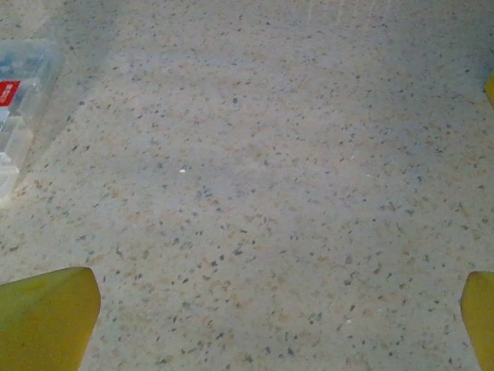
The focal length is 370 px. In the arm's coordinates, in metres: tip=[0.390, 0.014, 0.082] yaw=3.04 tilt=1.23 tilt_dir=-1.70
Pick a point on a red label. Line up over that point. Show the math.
Red label: pixel (4, 93)
Spot straight below the gripper: (263, 364)
Offset right in the image: about -0.158 m
Offset up in the image: about 0.132 m
Image right, in the arm's axes = (cos(yaw), sin(yaw)) = (cos(3.04), sin(3.04)) = (-0.995, 0.101)
Image up, in the arm's axes = (-sin(yaw), cos(yaw)) = (-0.101, -0.995)
Move = offset right * image right + offset up * image up = -0.158 * (-0.995, 0.101) + 0.132 * (-0.101, -0.995) = (0.144, -0.147) m
New position = tip + move = (0.390, 0.014) + (0.144, -0.147) = (0.534, -0.133) m
Distance to move = sqrt(0.144^2 + (-0.147)^2) = 0.206 m
Lined up before the move (within 0.02 m)? 0.206 >= 0.02, so no
